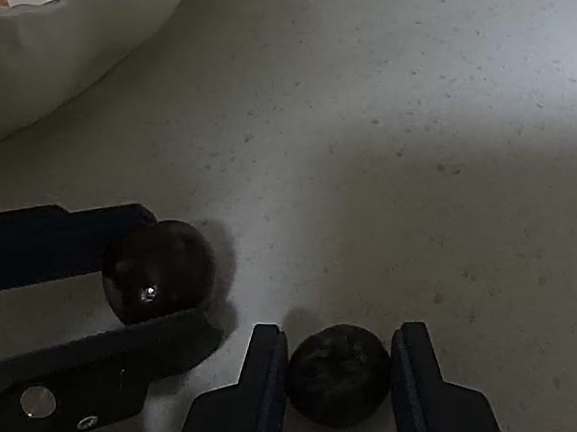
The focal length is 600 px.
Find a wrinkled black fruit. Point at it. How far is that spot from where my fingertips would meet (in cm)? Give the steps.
Where the fingertips would meet: pixel (342, 345), depth ≈ 12.9 cm
Wrinkled black fruit: pixel (342, 368), depth ≈ 11.6 cm
Ahead = object depth - fingertip depth = 11.6 - 12.9 = -1.3 cm
Right of the fingertips ≈ 0.0 cm
Down from the fingertips ≈ 0.1 cm
Distance = √(ahead² + right² + down²) = √((-1.3)² + 0.0² + 0.1²) = 1.3 cm
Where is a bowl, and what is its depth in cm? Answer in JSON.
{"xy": [79, 7], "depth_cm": 14.8}
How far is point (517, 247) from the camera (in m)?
0.141
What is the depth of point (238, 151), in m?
0.177
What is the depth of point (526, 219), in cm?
14.6
